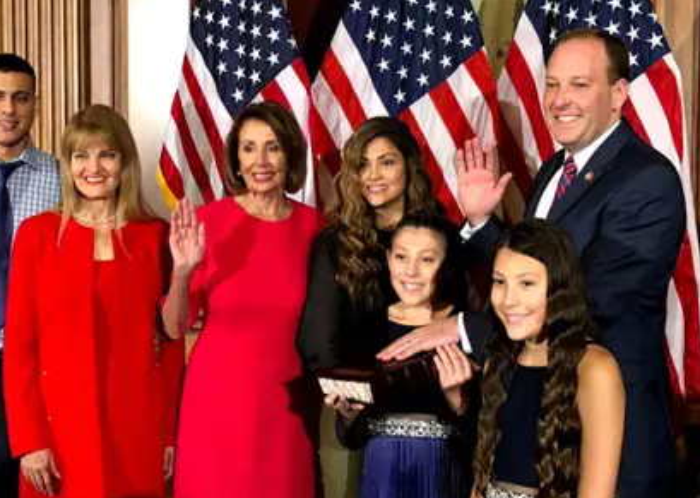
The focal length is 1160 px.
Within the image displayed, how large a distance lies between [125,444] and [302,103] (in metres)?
1.75

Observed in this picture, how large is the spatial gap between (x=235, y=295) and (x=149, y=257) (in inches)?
10.6

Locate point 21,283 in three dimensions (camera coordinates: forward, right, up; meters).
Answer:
(3.17, -0.91, -0.09)

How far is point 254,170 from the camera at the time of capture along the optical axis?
3234mm

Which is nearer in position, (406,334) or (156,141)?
(406,334)

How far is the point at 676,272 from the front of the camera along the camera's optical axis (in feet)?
12.7

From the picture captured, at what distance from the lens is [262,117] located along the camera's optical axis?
3.23m

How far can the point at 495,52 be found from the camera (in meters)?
4.87

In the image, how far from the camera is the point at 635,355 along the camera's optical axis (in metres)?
2.73

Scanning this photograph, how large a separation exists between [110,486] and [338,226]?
3.15 ft

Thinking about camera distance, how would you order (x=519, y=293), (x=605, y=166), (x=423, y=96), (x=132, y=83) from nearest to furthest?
(x=519, y=293), (x=605, y=166), (x=423, y=96), (x=132, y=83)

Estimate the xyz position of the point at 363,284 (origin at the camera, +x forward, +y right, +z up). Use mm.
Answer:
(3067, 36, -95)

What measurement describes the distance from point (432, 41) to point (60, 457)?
2130mm

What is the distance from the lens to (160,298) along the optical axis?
326 cm

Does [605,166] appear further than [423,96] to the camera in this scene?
No

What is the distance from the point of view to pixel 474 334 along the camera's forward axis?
2.73 meters

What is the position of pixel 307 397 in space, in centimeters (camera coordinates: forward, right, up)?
(325, -12, -42)

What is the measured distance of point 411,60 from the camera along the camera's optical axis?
14.5ft

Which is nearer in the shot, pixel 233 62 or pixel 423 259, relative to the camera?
pixel 423 259

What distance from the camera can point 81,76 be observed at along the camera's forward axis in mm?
5170

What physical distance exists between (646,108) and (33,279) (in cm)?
208

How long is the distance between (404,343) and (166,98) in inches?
103

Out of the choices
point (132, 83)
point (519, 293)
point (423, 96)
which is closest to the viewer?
point (519, 293)
